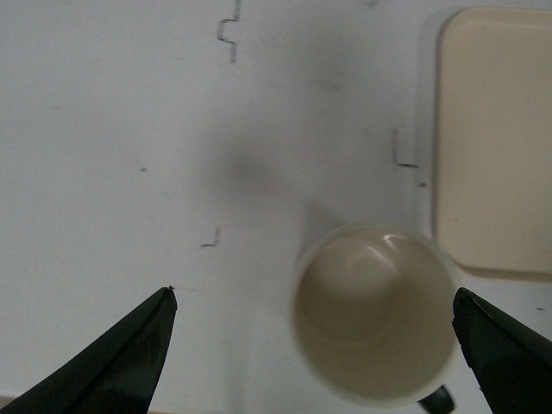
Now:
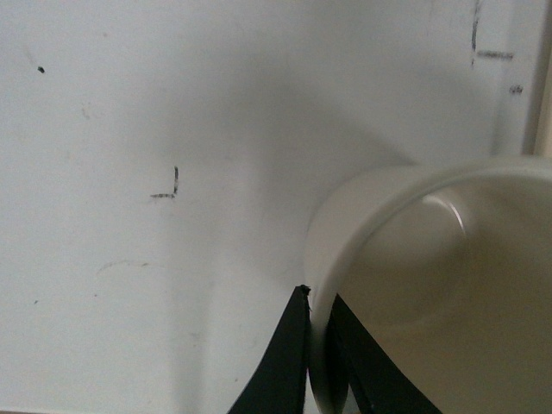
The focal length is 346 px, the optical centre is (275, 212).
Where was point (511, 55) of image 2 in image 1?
[417, 166]
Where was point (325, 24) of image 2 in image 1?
[308, 148]
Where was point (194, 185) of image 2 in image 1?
[228, 239]
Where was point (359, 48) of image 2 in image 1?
[328, 161]
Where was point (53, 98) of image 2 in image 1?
[146, 186]
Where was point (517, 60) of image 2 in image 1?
[421, 169]
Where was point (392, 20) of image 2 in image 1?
[347, 146]
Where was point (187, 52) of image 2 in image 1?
[228, 161]
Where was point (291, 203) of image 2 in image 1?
[288, 251]
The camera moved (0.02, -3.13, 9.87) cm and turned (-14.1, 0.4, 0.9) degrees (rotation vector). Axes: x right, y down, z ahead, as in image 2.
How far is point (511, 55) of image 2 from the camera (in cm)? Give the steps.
Same point in image 1: (417, 166)
Lens distortion: small
With the camera's turn undone = (417, 166) rotated by (14.1, -0.4, -0.9) degrees = (422, 72)
Parallax in x = 422 - 511 = -89 px
Pixels from centre = 422 - 275 = 147 px
Depth = (focal length * move right - pixels from centre * move ahead) / parallax = (346 * 0.02 - 147 * 9.87) / (-89) = (6.92 - 1450.89) / (-89) = -1443.97 / (-89) = 16.2 cm
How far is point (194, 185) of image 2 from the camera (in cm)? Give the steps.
Same point in image 1: (228, 239)
Lens distortion: small
With the camera's turn undone = (228, 239) rotated by (14.1, -0.4, -0.9) degrees = (225, 154)
Parallax in x = 225 - 194 = 31 px
Pixels from centre = 225 - 275 = -50 px
Depth = (focal length * move right - pixels from centre * move ahead) / parallax = (346 * 0.02 - (-50) * 9.87) / 31 = (6.92 - (-493.5)) / 31 = 500.42 / 31 = 16.1 cm
